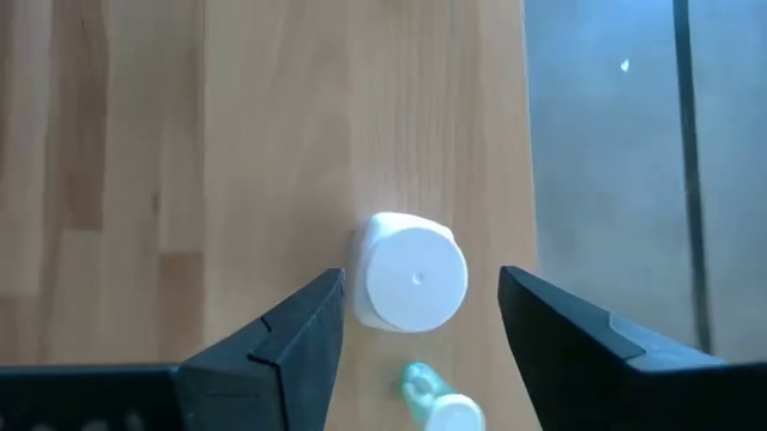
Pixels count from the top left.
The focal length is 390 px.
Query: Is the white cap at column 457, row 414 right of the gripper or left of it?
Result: right
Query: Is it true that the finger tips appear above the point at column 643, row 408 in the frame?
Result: yes
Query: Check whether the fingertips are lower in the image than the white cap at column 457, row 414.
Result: no
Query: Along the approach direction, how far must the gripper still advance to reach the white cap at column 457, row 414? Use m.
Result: 0.028 meters
